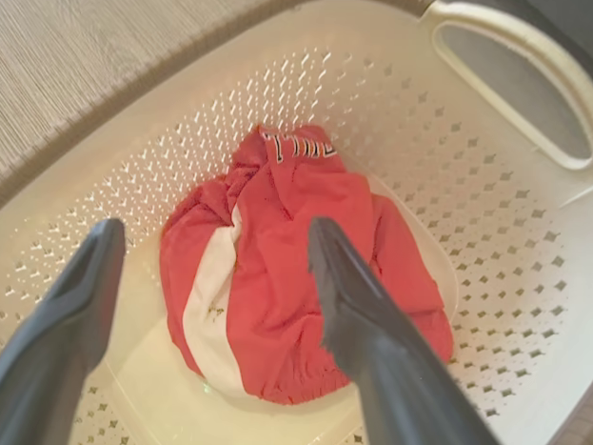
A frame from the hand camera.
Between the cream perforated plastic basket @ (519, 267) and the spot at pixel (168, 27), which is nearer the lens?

The cream perforated plastic basket @ (519, 267)

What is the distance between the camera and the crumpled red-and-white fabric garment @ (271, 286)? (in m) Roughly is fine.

0.30 m

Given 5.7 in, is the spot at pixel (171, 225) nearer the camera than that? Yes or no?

No

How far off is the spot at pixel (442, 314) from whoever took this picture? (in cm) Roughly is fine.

32 cm

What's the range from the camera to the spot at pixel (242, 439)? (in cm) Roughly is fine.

32 cm

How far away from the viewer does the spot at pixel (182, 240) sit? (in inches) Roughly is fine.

12 in

